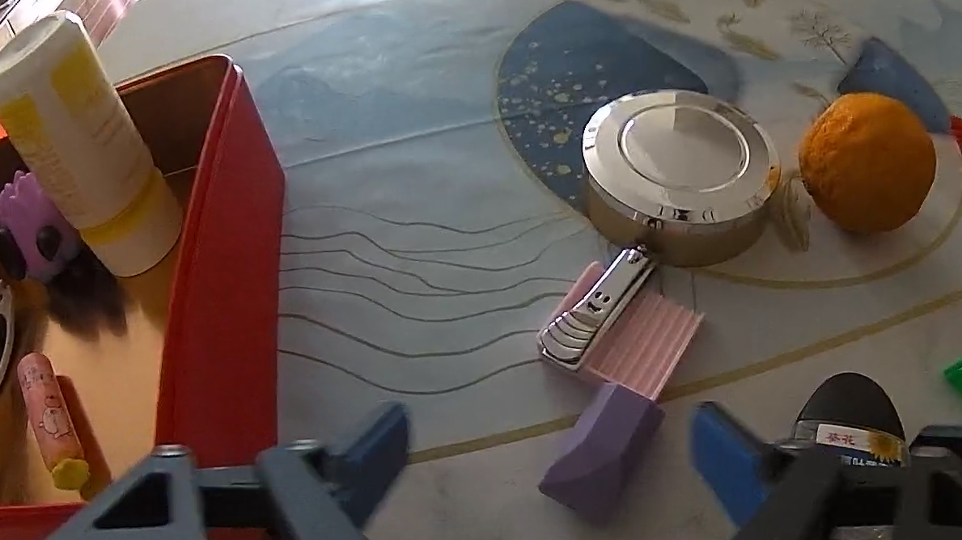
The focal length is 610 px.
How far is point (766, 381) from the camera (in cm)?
18.7
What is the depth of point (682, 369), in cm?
19.2
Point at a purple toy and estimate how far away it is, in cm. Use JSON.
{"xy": [595, 464], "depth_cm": 15.7}
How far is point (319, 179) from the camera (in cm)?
25.2
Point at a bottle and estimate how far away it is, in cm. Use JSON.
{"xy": [64, 117], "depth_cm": 15.1}
